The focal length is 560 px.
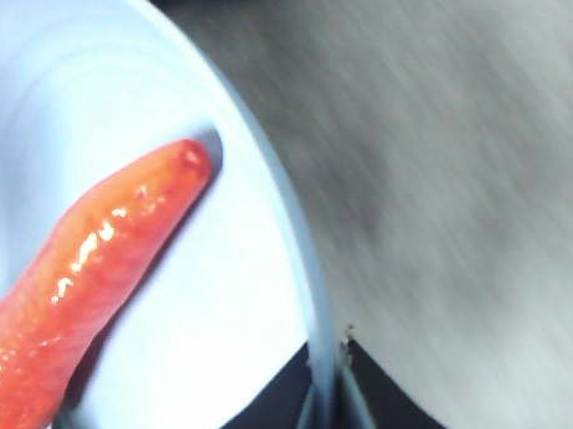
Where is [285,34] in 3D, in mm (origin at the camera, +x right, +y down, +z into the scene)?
(0, -73, 233)

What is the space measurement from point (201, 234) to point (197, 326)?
0.094 feet

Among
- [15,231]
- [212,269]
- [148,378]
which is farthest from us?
[15,231]

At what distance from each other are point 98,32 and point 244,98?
82 millimetres

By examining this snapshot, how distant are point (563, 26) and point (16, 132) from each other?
18.7 centimetres

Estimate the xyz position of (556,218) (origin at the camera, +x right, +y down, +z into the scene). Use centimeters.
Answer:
(8.8, 0.1, 17.7)

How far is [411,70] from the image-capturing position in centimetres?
20.4

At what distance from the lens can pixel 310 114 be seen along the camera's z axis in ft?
0.74

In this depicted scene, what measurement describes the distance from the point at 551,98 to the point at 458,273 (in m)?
0.07

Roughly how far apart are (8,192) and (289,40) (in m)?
0.12

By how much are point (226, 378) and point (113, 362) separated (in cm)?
5.4

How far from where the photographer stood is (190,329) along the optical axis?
17.3 cm

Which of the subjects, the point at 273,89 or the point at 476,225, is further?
the point at 273,89

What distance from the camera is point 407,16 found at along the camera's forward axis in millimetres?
205

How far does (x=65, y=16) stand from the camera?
17.0cm

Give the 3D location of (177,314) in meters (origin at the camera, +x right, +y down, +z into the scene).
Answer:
(-0.034, 0.031, 0.176)

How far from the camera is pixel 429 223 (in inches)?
7.86

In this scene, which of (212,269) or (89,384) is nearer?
(212,269)

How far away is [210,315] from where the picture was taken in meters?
0.17

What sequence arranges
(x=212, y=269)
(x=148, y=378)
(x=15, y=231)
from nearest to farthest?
(x=212, y=269)
(x=148, y=378)
(x=15, y=231)

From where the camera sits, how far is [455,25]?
0.642 feet

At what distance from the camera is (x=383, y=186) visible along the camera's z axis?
0.21 metres

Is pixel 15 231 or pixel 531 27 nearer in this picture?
pixel 531 27
